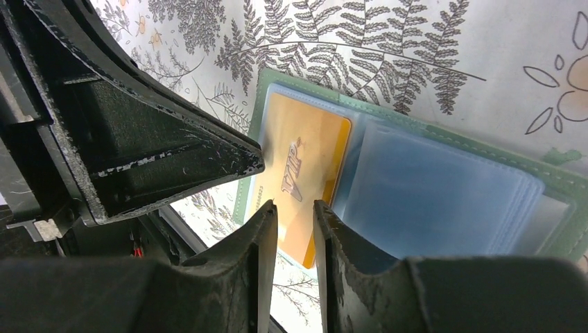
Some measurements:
- range offset the spot at (317, 16) behind the spot at (561, 168) (metres): 0.050
- the spot at (369, 37) camera depth (metres): 0.130
- the spot at (369, 37) ↔ the spot at (338, 26) distance (metres): 0.018
